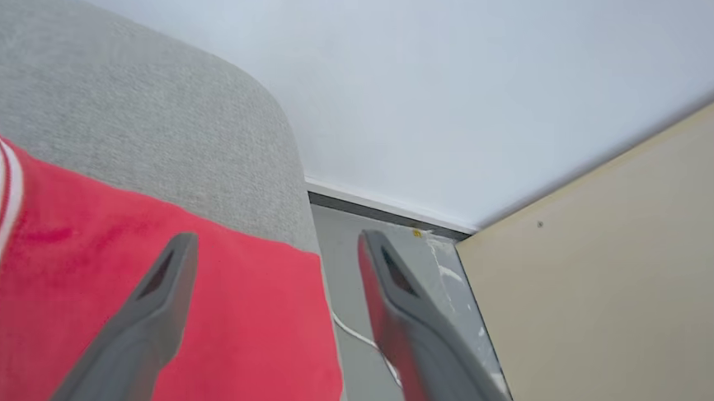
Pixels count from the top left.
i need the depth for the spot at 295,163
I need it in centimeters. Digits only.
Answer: 35.1
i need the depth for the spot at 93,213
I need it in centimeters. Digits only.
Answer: 15.9
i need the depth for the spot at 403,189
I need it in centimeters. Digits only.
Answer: 80.3
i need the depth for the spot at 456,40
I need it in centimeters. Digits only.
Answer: 55.8
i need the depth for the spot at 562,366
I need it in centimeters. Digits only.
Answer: 77.6
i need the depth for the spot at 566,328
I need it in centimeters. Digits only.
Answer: 79.0
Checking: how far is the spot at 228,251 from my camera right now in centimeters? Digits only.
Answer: 21.1
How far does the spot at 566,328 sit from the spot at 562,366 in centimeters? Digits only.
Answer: 7.1
